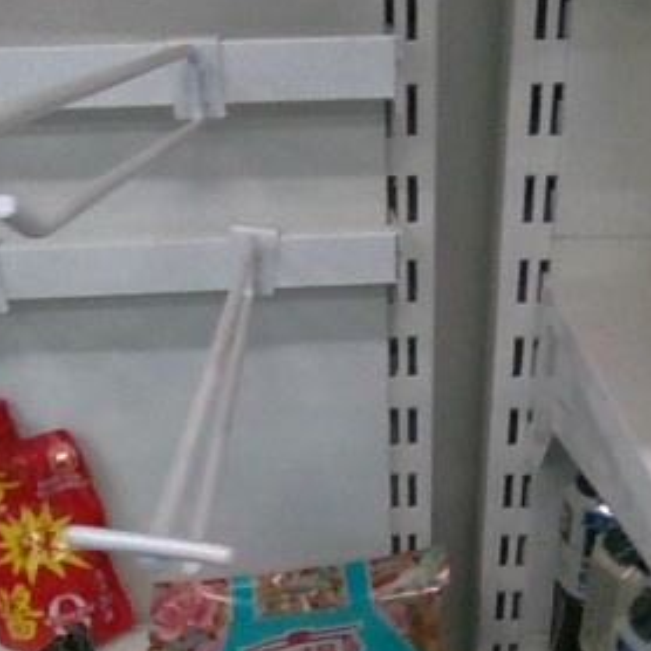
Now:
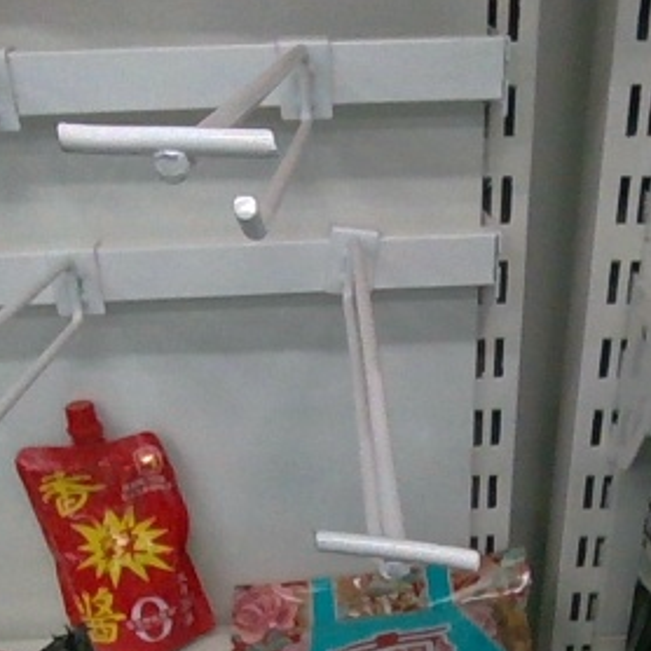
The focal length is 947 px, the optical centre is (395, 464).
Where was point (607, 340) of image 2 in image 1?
[520, 339]
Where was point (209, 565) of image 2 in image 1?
[128, 563]
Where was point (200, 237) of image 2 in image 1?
[100, 236]
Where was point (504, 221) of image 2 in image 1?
[411, 219]
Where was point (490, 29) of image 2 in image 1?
[387, 28]
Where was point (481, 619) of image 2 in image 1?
[394, 617]
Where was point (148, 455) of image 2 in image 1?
[62, 453]
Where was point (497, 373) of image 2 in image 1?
[411, 371]
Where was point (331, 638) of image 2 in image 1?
[245, 635]
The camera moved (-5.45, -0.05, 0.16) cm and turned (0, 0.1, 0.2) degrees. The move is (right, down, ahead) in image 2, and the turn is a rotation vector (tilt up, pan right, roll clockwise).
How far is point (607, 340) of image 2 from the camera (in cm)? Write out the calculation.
Same point in image 1: (520, 339)
Lens distortion: small
Corrected for the turn = (520, 339) rotated by (0, -0.1, -0.2) degrees = (518, 339)
Disparity in x = 518 - 607 = -89 px
Pixels from centre = 518 - 395 = 123 px
Depth = (focal length × move right - pixels from centre × move ahead) / disparity = (947 × (-5.45) - 123 × 0.16) / (-89) = (-5161.15 - 19.68) / (-89) = -5180.83 / (-89) = 58.2 cm
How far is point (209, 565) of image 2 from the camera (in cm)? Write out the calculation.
Same point in image 1: (128, 563)
Lens distortion: small
Corrected for the turn = (128, 563) rotated by (0, -0.1, -0.2) degrees = (127, 564)
Disparity in x = 127 - 209 = -82 px
Pixels from centre = 127 - 395 = -268 px
Depth = (focal length × move right - pixels from centre × move ahead) / disparity = (947 × (-5.45) - (-268) × 0.16) / (-82) = (-5161.15 - (-42.88)) / (-82) = -5118.27 / (-82) = 62.4 cm
